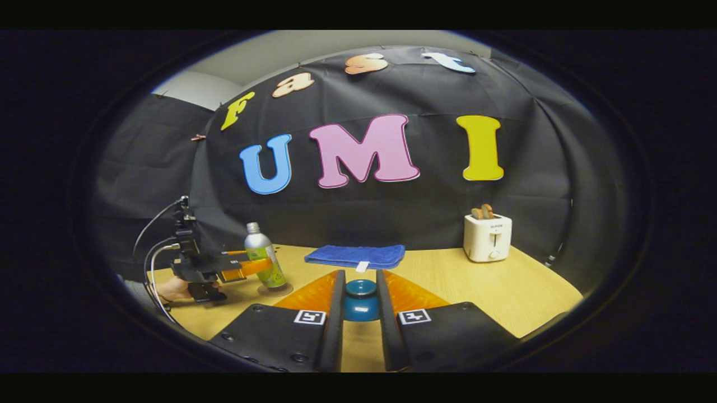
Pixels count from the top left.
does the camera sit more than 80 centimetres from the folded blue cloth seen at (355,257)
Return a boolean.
False

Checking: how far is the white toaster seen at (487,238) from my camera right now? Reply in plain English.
The white toaster seen at (487,238) sits 32.6 centimetres from the camera.

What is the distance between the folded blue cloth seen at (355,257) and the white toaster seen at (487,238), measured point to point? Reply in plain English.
The folded blue cloth seen at (355,257) and the white toaster seen at (487,238) sit about 42.3 centimetres from each other.

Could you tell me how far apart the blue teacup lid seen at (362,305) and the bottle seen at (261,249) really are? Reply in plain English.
The Euclidean distance from the blue teacup lid seen at (362,305) to the bottle seen at (261,249) measures 29.1 centimetres.

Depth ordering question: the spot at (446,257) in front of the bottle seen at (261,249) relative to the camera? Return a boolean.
False

